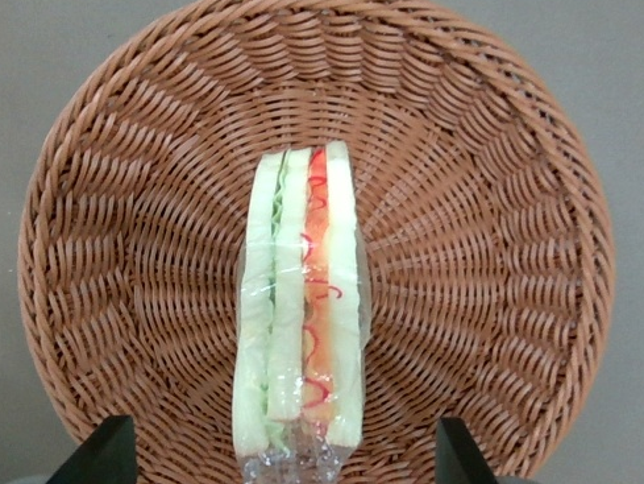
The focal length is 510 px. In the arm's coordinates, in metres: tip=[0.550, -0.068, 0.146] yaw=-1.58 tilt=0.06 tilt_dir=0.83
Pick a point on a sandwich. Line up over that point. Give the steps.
Sandwich: pixel (299, 311)
Going straight down, the gripper lands at: (295, 399)
Offset right in the image: about 0.000 m
Offset up in the image: about 0.027 m
Image right, in the arm's axes = (cos(yaw), sin(yaw)) = (cos(-1.58), sin(-1.58)) = (-0.009, -1.000)
Image up, in the arm's axes = (-sin(yaw), cos(yaw)) = (1.000, -0.009)
Move = offset right * image right + offset up * image up = 0.000 * (-0.009, -1.000) + 0.027 * (1.000, -0.009) = (0.027, 0.000) m
Goal = tip + move = (0.550, -0.068) + (0.027, 0.000) = (0.577, -0.068) m
Length of the move = sqrt(0.027^2 + 0.000^2) = 0.027 m
Already lined up (within 0.02 m)? 0.027 >= 0.02, so no
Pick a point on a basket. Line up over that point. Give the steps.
Basket: pixel (494, 176)
Going straight down, the gripper lands at: (295, 399)
Offset right in the image: about 0.098 m
Offset up in the image: about 0.082 m
Image right, in the arm's axes = (cos(yaw), sin(yaw)) = (cos(-1.58), sin(-1.58)) = (-0.009, -1.000)
Image up, in the arm's axes = (-sin(yaw), cos(yaw)) = (1.000, -0.009)
Move = offset right * image right + offset up * image up = 0.098 * (-0.009, -1.000) + 0.082 * (1.000, -0.009) = (0.081, -0.099) m
Goal = tip + move = (0.550, -0.068) + (0.081, -0.099) = (0.631, -0.167) m
Length of the move = sqrt(0.081^2 + (-0.099)^2) = 0.128 m
Already lined up (within 0.02 m)? 0.128 >= 0.02, so no
